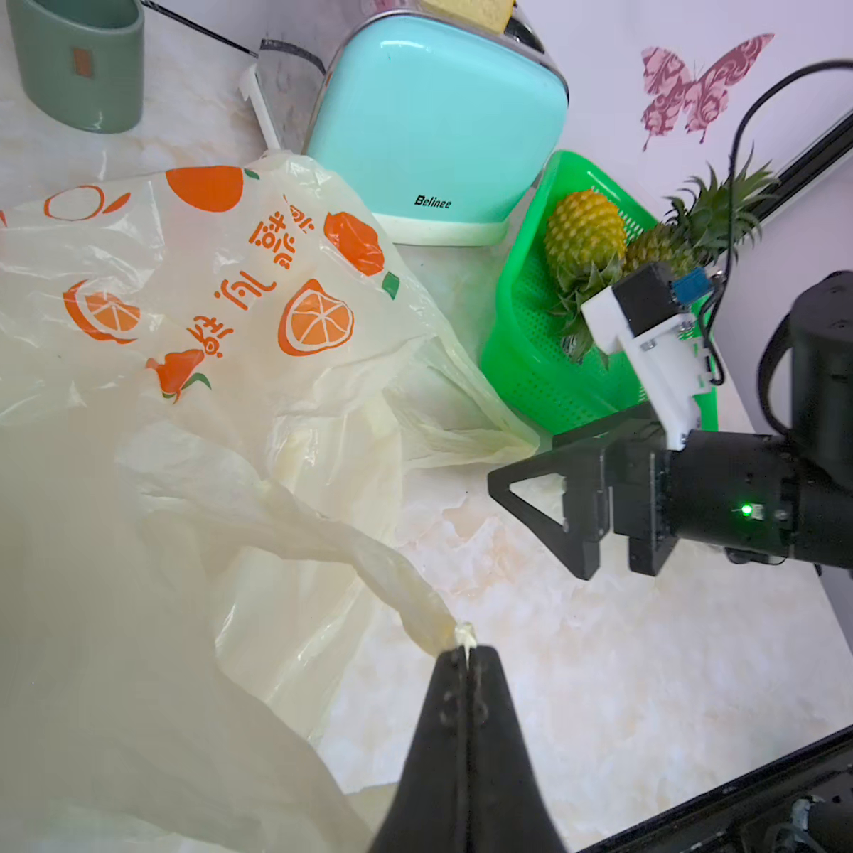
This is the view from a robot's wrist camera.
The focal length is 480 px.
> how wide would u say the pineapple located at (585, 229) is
The pineapple located at (585, 229): about 101 mm.
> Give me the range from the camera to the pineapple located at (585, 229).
The camera is 560 mm from the pineapple located at (585, 229).
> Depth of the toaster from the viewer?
That's 375 mm.
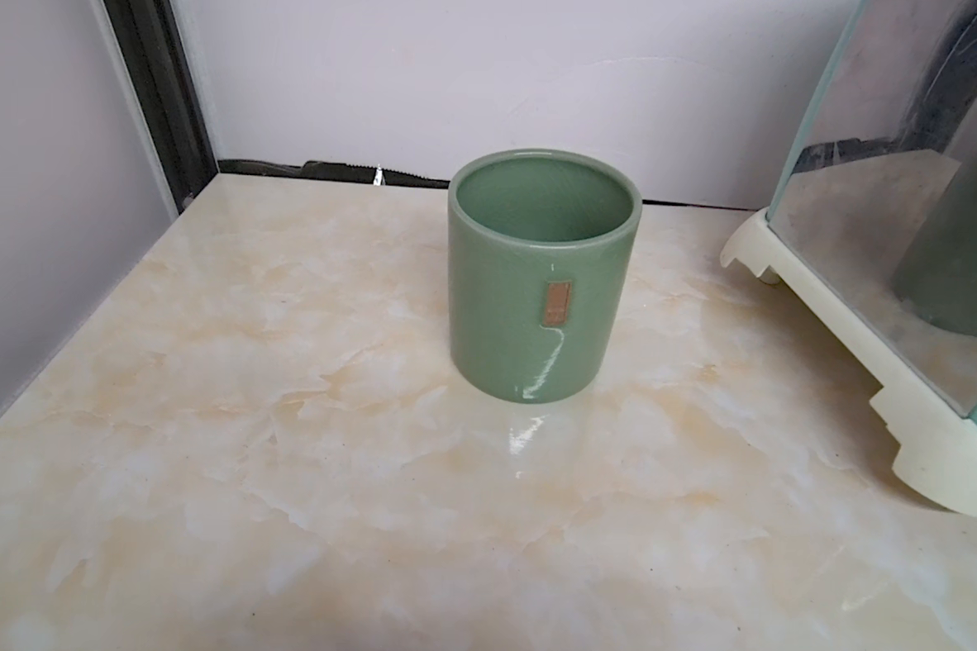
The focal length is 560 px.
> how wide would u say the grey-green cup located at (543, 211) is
The grey-green cup located at (543, 211): about 71 mm.
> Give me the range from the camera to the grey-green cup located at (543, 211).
The camera is 263 mm from the grey-green cup located at (543, 211).
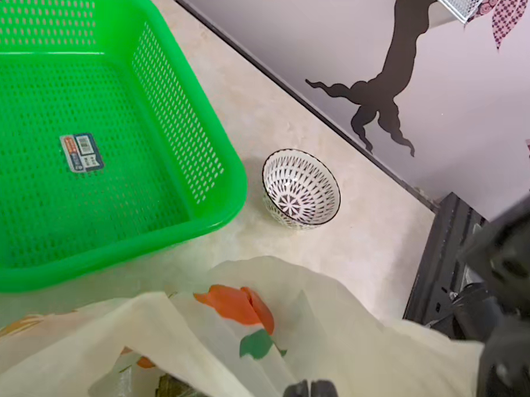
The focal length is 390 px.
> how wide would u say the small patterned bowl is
The small patterned bowl: about 106 mm.
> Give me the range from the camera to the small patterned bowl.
The camera is 565 mm from the small patterned bowl.
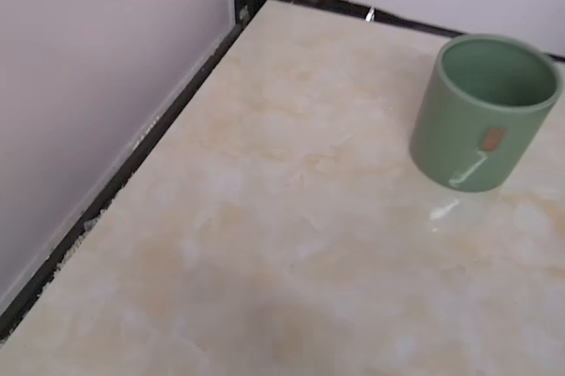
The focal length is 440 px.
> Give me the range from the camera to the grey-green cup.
The camera is 314 mm from the grey-green cup.
